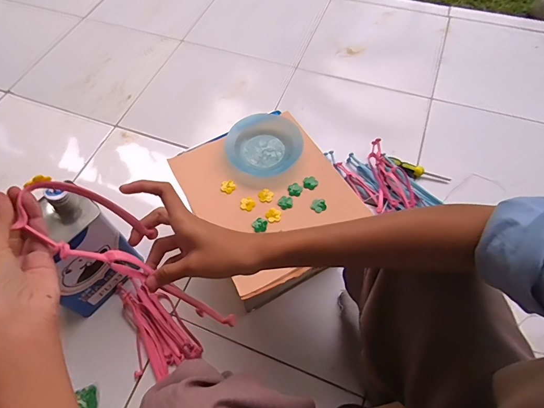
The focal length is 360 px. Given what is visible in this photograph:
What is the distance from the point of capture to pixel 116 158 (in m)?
0.928

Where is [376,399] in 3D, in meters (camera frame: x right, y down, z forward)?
(0.180, 0.341, 0.634)

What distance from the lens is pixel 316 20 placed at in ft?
4.257

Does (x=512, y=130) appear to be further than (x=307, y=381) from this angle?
Yes

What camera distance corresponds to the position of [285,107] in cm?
234.3

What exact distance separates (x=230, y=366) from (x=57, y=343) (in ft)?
1.588

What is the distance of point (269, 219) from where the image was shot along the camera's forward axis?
1.803 feet

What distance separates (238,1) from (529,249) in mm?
1316

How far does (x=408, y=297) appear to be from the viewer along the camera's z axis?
401 millimetres

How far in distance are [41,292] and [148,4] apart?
1.315m

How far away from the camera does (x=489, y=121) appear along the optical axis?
0.965 meters

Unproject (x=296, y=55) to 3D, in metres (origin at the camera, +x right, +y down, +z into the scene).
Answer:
(0.096, -0.603, 1.456)

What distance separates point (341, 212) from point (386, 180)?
332mm

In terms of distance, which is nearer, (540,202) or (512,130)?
(540,202)

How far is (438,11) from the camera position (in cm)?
114.8

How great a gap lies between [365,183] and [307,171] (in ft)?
0.970

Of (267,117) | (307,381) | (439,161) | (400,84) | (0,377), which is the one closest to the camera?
(0,377)

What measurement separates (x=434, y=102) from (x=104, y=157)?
891 mm

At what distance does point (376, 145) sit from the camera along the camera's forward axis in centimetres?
85.1

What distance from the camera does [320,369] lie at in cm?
66.6

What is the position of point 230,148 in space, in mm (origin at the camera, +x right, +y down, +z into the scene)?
(-70, -93, 584)

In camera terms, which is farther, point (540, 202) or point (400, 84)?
point (400, 84)

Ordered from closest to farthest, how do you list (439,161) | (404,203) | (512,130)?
(404,203) → (512,130) → (439,161)
